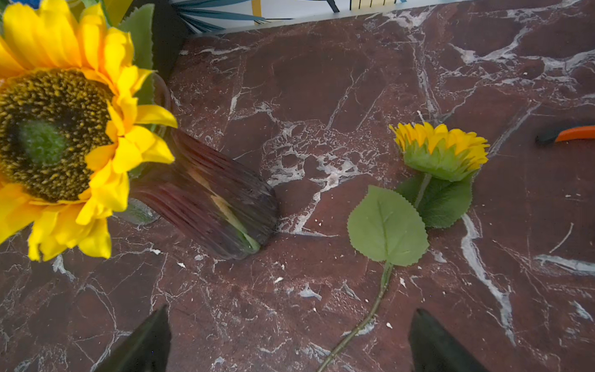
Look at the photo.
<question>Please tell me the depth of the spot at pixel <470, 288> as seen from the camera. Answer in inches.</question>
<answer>11.2 inches</answer>
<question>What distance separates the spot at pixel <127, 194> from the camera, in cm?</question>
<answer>11.0 centimetres</answer>
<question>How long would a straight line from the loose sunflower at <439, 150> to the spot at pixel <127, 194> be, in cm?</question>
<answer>26.8 centimetres</answer>
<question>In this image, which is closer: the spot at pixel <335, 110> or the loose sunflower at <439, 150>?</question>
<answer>The loose sunflower at <439, 150></answer>
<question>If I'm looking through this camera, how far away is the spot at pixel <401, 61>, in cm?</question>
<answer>39.4 centimetres</answer>
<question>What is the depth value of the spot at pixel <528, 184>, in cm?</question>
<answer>29.8 centimetres</answer>
